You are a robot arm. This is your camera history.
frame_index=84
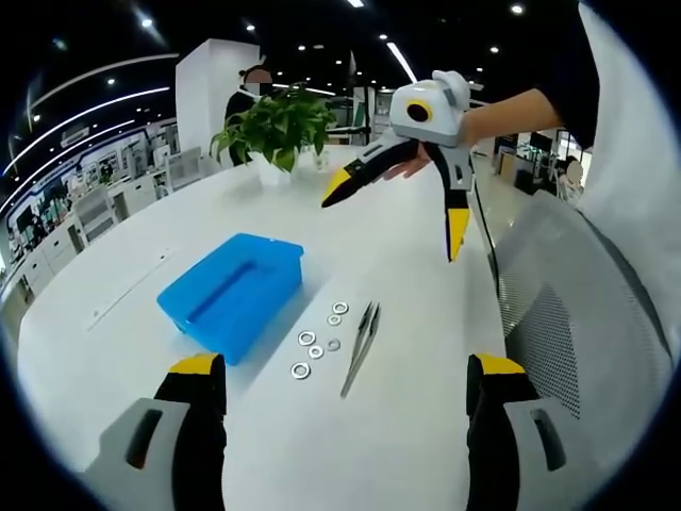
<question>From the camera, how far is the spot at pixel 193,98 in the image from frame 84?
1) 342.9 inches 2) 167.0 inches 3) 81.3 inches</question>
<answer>3</answer>
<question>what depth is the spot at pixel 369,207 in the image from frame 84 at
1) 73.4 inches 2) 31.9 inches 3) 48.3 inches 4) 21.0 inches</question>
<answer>4</answer>
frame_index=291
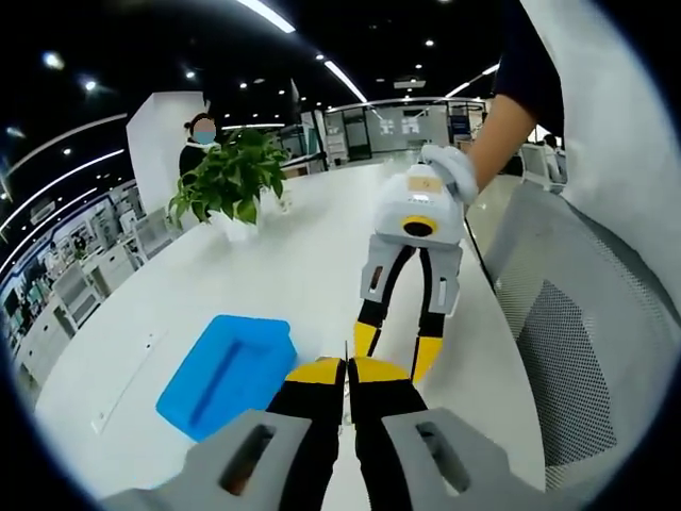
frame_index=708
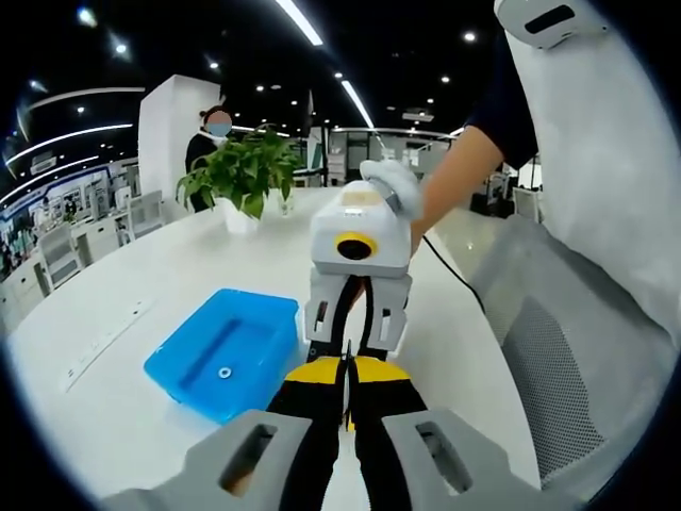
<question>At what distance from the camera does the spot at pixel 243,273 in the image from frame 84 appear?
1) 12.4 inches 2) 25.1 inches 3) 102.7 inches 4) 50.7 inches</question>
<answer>1</answer>
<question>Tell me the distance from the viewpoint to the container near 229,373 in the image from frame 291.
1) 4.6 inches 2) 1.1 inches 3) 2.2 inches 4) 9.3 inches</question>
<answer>4</answer>
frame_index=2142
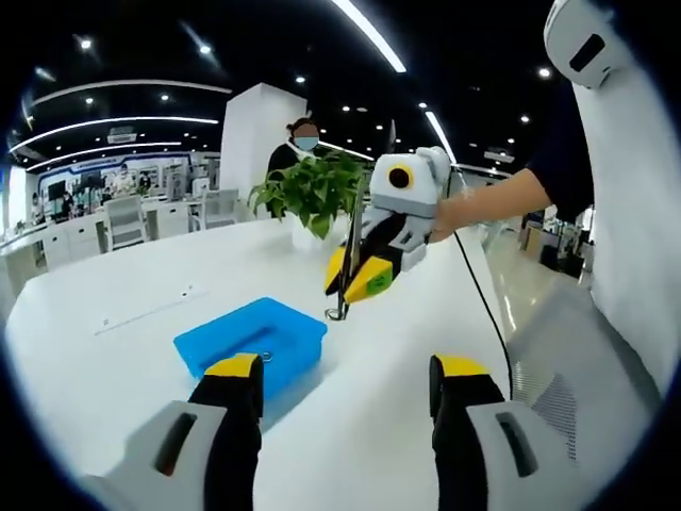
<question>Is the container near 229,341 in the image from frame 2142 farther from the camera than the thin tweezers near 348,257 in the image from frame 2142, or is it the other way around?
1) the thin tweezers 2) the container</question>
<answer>2</answer>
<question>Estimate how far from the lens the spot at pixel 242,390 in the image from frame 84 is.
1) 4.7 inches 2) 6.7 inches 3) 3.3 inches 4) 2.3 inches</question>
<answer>2</answer>
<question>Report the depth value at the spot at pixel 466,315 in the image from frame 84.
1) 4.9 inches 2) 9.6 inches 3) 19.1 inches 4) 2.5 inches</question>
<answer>2</answer>
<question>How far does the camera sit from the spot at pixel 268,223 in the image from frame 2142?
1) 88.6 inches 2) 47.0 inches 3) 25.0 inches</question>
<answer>2</answer>
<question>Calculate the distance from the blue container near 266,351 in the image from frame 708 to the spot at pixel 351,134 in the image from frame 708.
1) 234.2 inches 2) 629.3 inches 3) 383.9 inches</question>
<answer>1</answer>
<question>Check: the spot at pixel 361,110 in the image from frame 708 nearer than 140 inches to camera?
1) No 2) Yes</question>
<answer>1</answer>
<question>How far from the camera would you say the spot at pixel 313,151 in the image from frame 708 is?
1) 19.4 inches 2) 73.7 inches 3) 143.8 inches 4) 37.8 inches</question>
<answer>2</answer>
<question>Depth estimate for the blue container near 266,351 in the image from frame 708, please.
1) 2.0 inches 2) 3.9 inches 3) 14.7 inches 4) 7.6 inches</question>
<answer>4</answer>
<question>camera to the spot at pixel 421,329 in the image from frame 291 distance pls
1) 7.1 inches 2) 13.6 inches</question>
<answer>1</answer>
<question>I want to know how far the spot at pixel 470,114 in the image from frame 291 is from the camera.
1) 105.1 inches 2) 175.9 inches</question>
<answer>2</answer>
